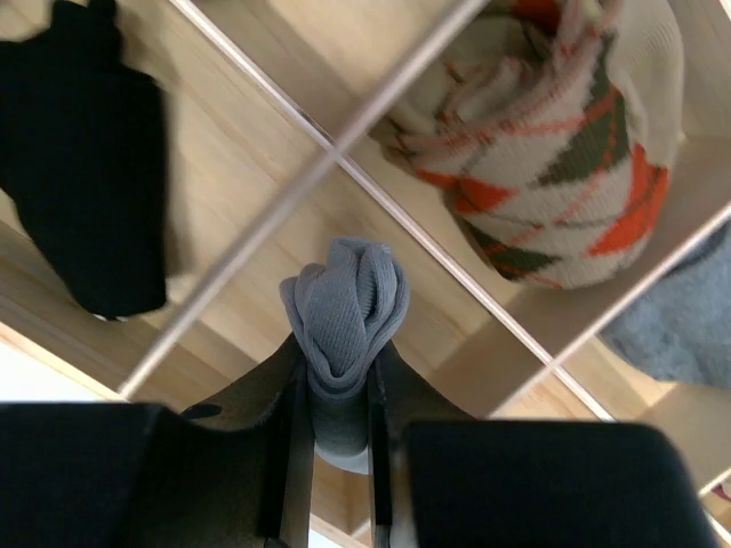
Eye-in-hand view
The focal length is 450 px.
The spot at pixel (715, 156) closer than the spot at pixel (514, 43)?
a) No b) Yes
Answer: a)
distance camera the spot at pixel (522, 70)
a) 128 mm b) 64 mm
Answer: a)
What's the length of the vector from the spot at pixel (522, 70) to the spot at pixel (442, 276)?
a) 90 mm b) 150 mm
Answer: a)
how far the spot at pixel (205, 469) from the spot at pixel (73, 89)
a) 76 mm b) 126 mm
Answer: b)
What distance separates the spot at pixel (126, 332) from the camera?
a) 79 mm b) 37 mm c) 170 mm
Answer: c)
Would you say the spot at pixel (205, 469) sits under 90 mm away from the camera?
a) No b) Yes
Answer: b)
